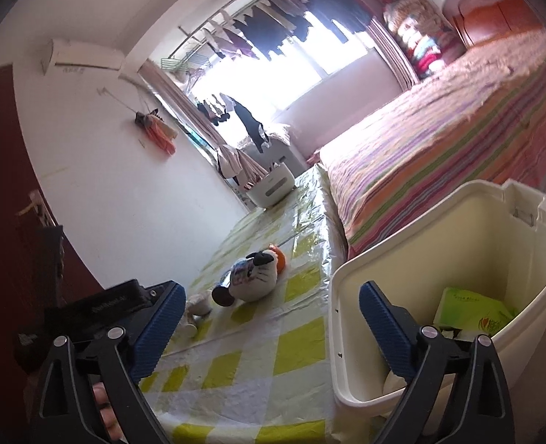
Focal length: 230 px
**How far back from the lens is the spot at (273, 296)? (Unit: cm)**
31.2 cm.

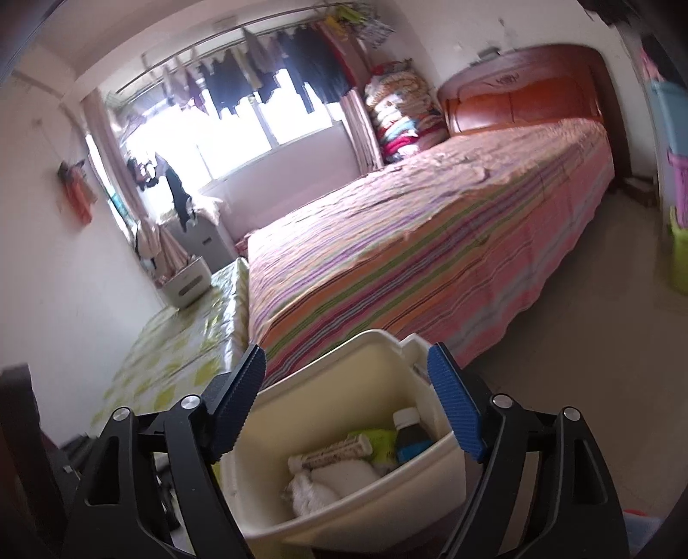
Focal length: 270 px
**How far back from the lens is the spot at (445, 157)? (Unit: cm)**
121.8 cm.

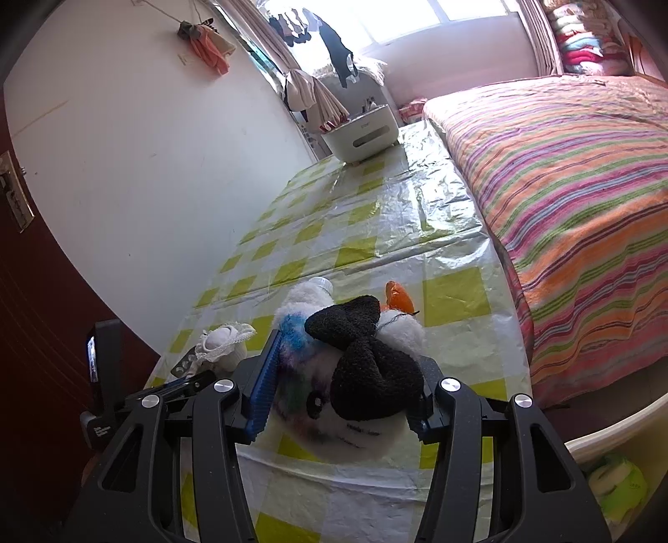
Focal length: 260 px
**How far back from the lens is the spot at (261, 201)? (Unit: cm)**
106.7 cm.

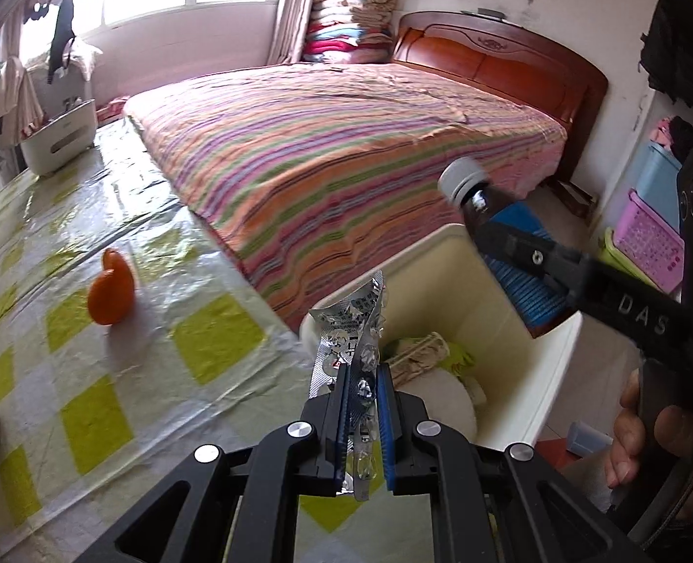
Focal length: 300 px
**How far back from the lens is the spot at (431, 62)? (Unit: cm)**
176.2 cm.

